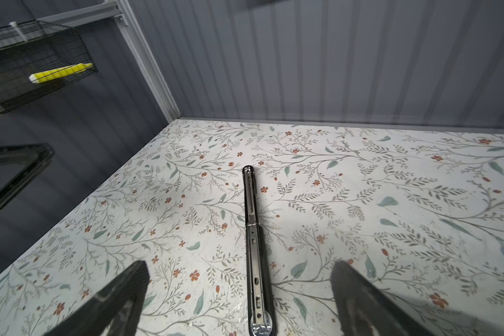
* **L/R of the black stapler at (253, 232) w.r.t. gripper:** right
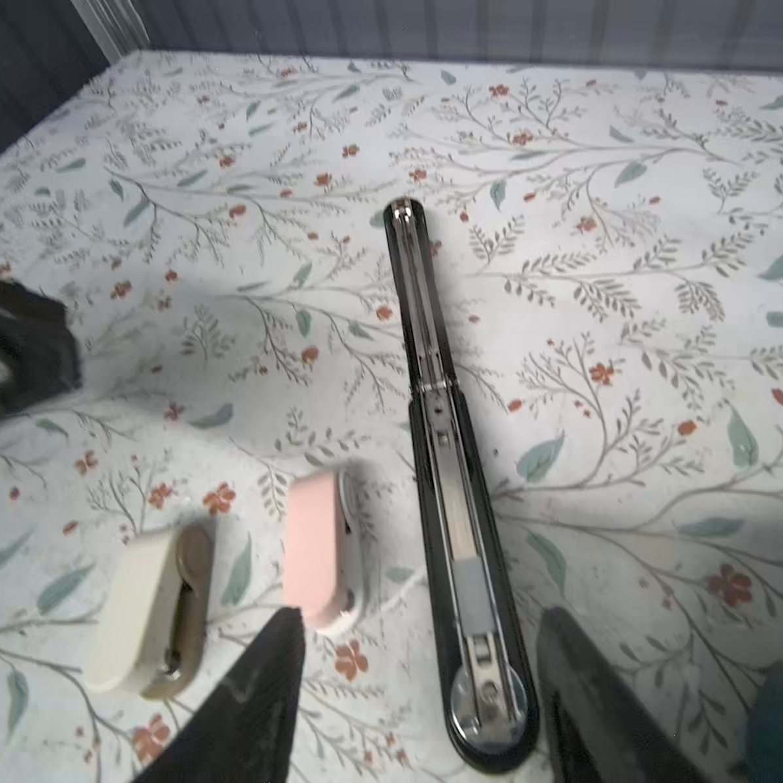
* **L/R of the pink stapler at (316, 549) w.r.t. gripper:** left
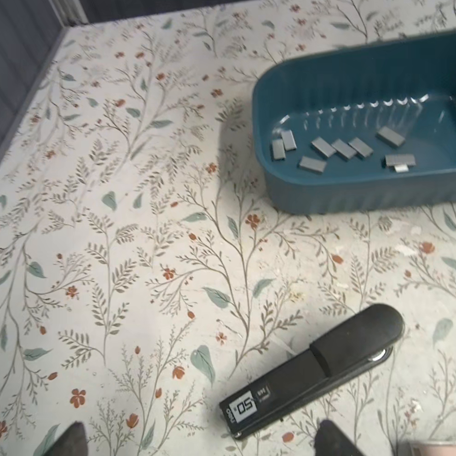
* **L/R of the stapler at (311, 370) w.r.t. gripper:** right
